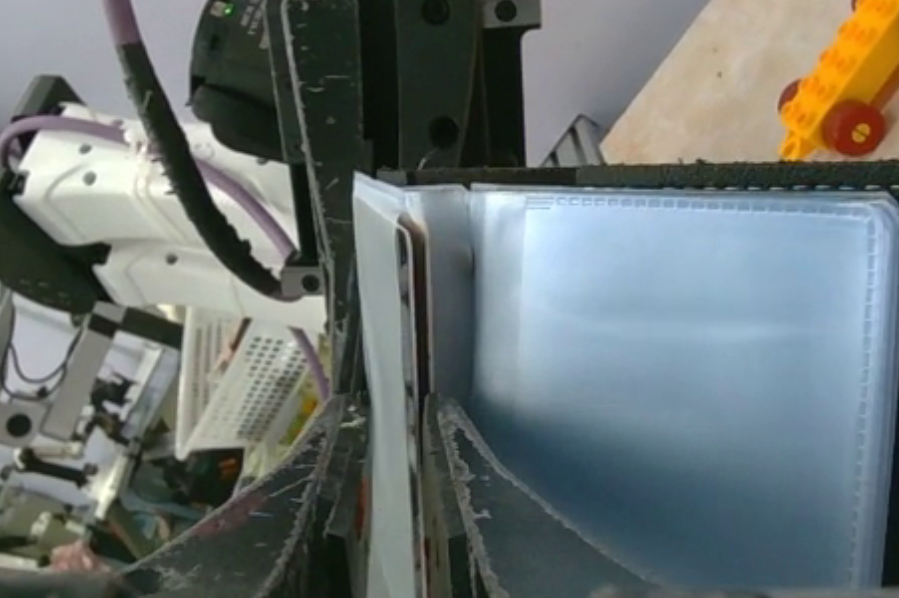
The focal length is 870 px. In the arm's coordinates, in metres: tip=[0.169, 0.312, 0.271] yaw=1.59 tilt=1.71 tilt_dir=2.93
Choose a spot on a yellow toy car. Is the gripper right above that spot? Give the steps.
Yellow toy car: pixel (876, 46)
Where the gripper would land: right of the image
Offset right in the image ≈ 0.089 m (measured parallel to the ground, though from here the point appears left of the landing spot)
Offset up in the image ≈ 0.306 m
Image right, in the arm's axes = (cos(yaw), sin(yaw)) = (cos(1.59), sin(1.59)) = (-0.019, 1.000)
Image up, in the arm's axes = (-sin(yaw), cos(yaw)) = (-1.000, -0.019)
Move = offset right · image right + offset up · image up = 0.089 · (-0.019, 1.000) + 0.306 · (-1.000, -0.019) = (-0.308, 0.083) m
New position = tip + move = (0.169, 0.312) + (-0.308, 0.083) = (-0.139, 0.395) m
Length of the move = √((-0.308)² + 0.083²) = 0.319 m
Lined up (within 0.02 m)? 0.319 ≥ 0.02, so no
